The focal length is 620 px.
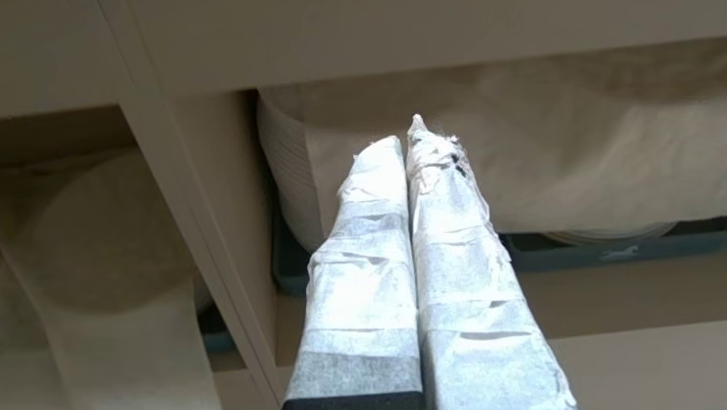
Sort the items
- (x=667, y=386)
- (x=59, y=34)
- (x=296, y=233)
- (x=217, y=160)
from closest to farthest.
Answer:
1. (x=59, y=34)
2. (x=217, y=160)
3. (x=296, y=233)
4. (x=667, y=386)

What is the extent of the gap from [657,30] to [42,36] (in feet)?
1.142

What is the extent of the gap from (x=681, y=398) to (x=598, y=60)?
485mm

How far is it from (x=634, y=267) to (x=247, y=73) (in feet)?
1.724

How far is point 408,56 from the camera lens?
0.357 metres

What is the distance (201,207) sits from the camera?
0.455 meters

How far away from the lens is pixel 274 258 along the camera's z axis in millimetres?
694

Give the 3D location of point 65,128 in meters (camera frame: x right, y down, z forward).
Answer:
(-0.384, -0.098, 0.779)

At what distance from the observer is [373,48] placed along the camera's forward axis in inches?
13.74

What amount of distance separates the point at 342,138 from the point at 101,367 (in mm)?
354

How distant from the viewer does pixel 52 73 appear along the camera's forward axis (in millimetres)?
345

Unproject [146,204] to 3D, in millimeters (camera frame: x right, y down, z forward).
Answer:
(-255, -1, 719)

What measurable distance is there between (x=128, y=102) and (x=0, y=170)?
0.537m

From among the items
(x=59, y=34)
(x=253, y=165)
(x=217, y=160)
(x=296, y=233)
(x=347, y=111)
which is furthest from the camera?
(x=296, y=233)

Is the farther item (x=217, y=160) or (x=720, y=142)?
(x=720, y=142)

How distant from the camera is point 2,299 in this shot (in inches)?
26.19

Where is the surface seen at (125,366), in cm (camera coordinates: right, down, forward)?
(-24.7, 16.8, 63.9)

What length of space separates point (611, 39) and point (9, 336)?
0.644 metres

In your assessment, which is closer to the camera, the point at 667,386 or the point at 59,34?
the point at 59,34

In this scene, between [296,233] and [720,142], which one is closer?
[720,142]

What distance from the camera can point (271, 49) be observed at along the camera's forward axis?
1.133ft

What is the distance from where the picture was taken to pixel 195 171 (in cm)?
43.1

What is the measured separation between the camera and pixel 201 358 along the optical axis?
64.5 centimetres
